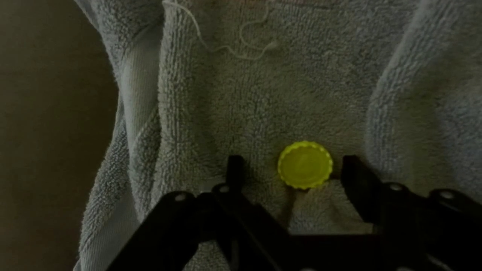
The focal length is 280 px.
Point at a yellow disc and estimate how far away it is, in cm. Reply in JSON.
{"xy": [305, 162], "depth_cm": 15.4}
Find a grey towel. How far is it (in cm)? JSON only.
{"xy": [363, 87], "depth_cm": 14.4}
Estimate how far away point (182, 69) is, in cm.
14.3
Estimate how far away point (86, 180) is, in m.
0.21
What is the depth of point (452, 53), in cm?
12.2
